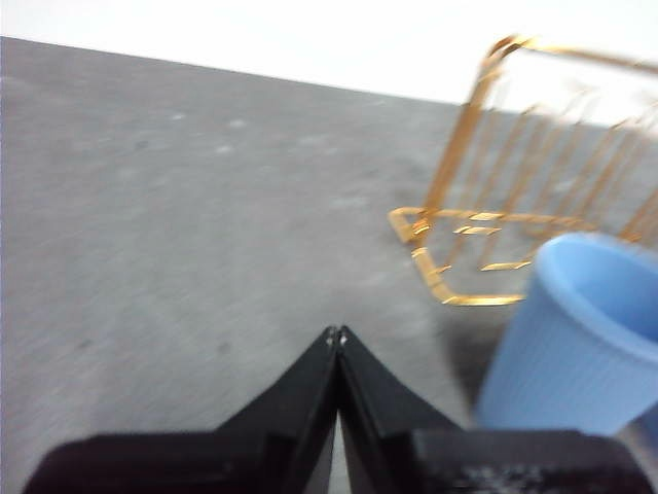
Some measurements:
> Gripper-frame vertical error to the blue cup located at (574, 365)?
0.045 metres down
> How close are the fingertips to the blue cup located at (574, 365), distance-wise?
0.123 metres
